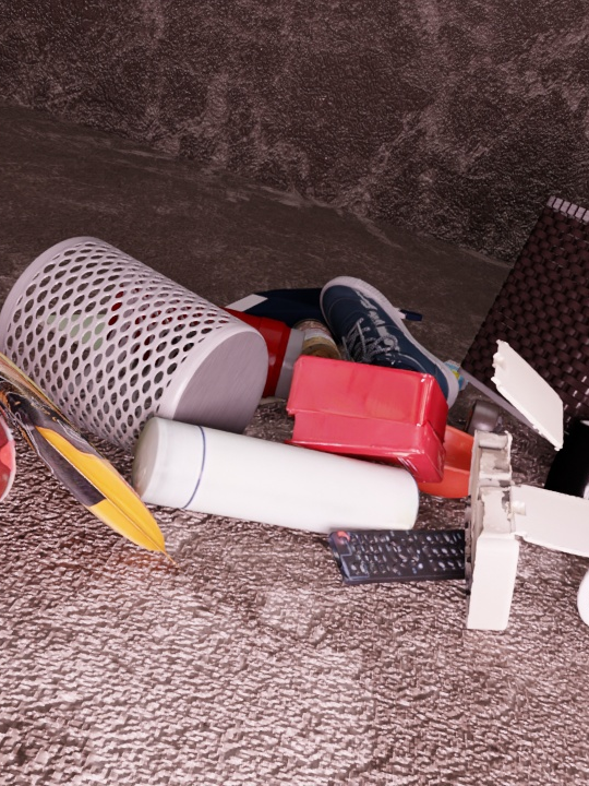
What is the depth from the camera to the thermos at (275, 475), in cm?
80.4
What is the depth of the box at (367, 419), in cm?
89.1
